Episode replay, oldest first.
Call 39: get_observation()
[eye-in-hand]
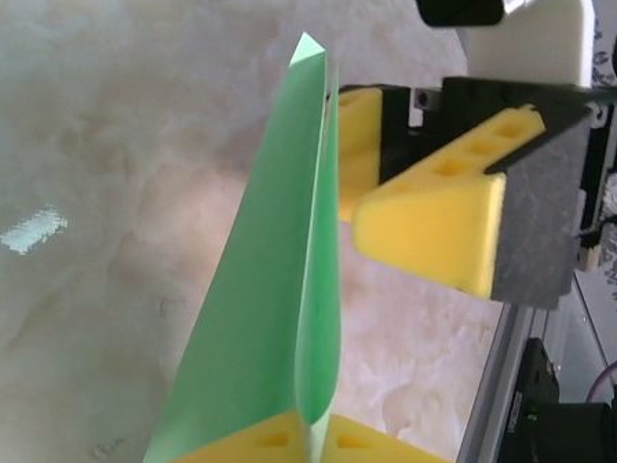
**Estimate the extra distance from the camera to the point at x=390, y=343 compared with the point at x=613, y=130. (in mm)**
164 mm

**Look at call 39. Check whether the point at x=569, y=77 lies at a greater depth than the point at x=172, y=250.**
No

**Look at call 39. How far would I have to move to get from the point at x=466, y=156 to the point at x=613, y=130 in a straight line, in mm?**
52 mm

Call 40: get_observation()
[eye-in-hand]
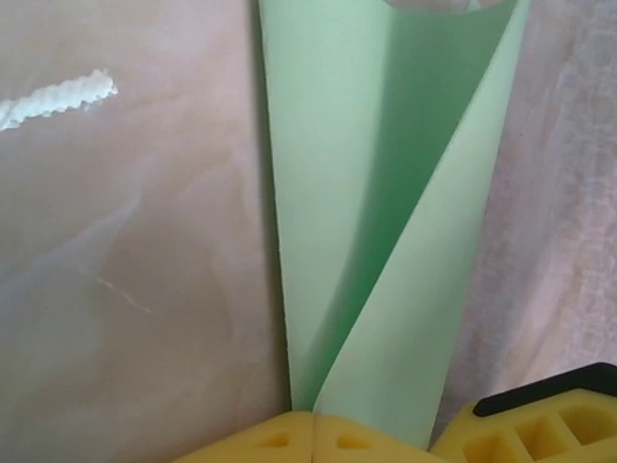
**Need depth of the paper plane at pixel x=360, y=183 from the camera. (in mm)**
98 mm

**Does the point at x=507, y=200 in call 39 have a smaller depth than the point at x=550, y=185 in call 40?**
Yes

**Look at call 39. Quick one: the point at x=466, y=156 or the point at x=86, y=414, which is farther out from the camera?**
The point at x=86, y=414

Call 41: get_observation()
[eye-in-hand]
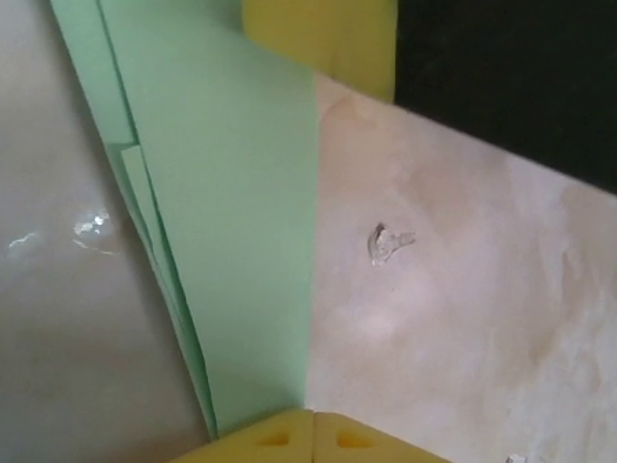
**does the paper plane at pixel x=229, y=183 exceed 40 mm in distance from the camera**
Yes

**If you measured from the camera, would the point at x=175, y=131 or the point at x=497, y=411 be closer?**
The point at x=175, y=131

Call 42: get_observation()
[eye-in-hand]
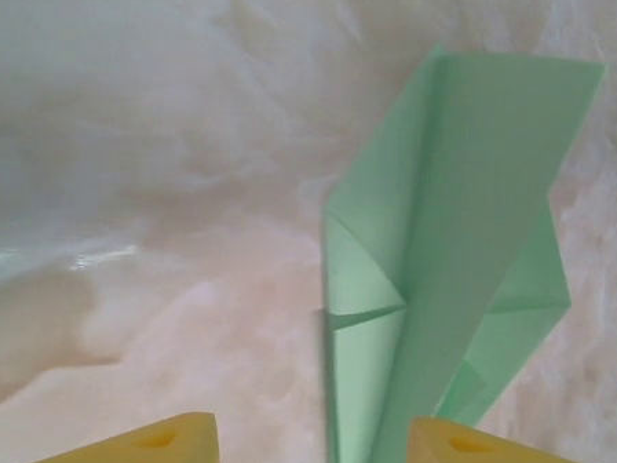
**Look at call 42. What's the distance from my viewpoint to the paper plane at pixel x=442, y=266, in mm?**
203 mm

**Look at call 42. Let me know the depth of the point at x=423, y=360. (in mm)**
200 mm

